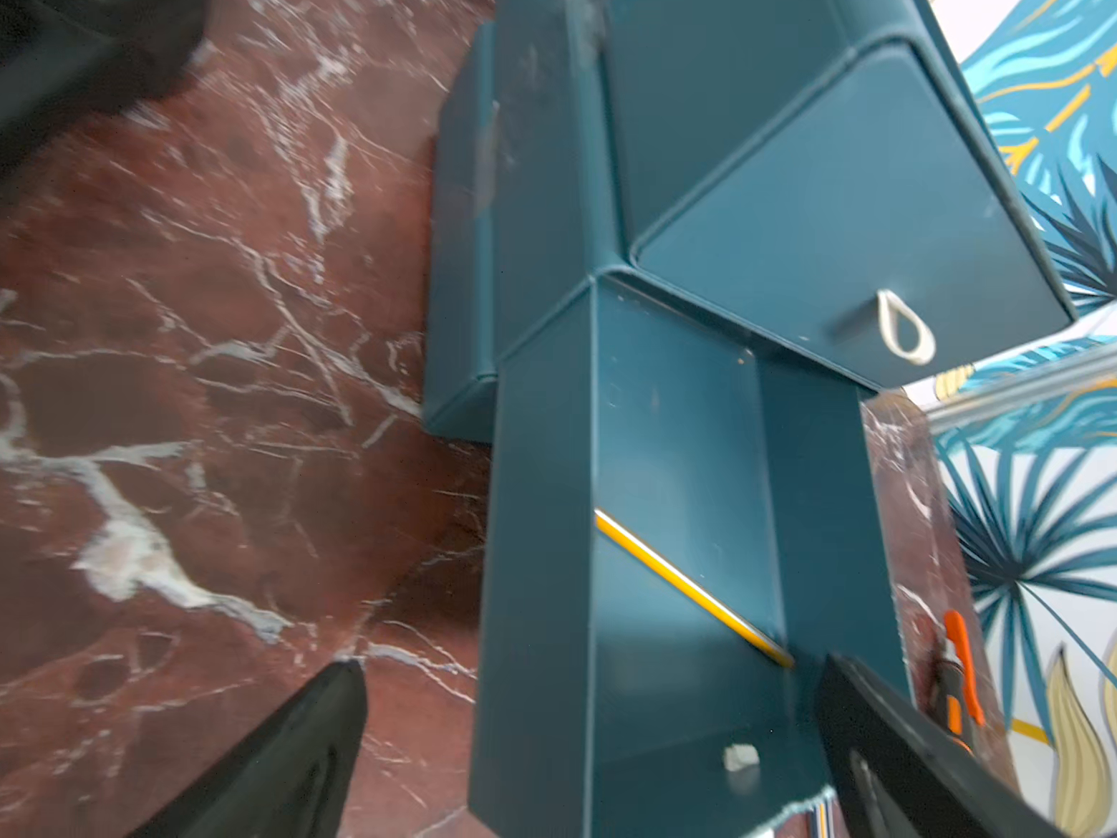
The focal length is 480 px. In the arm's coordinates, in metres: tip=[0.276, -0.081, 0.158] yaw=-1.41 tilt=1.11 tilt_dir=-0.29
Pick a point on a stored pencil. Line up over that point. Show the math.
Stored pencil: at (690, 586)
Going straight down, the gripper lands at: (352, 673)
Error right in the image ≈ 0.116 m
Error up in the image ≈ 0.032 m
Image right, in the arm's axes = (cos(yaw), sin(yaw)) = (cos(-1.41), sin(-1.41)) = (0.160, -0.987)
Image up, in the arm's axes = (-sin(yaw), cos(yaw)) = (0.987, 0.160)
Move = error right × image right + error up × image up = 0.116 × (0.160, -0.987) + 0.032 × (0.987, 0.160) = (0.050, -0.109) m
New position = tip + move = (0.276, -0.081) + (0.050, -0.109) = (0.326, -0.190) m
Length of the move = √(0.050² + (-0.109)²) = 0.120 m
Lined up before moving (within 0.02 m)? 0.120 ≥ 0.02, so no
